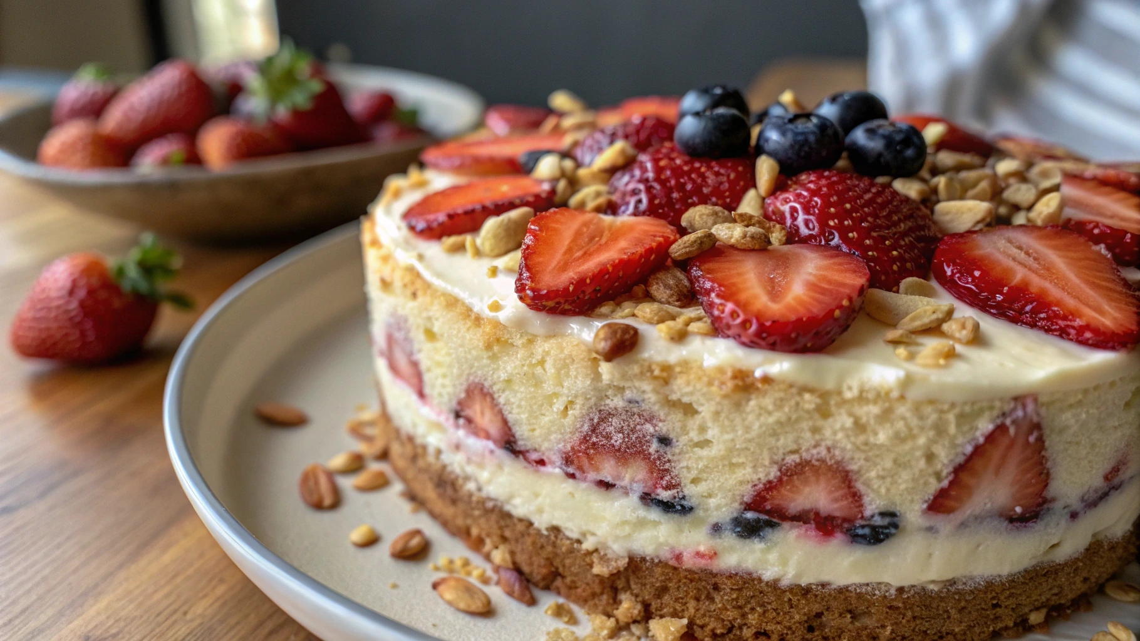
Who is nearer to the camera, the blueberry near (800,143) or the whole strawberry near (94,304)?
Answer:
The blueberry.
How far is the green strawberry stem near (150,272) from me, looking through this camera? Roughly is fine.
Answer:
13 inches.
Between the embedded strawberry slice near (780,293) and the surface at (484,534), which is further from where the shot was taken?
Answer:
The surface at (484,534).
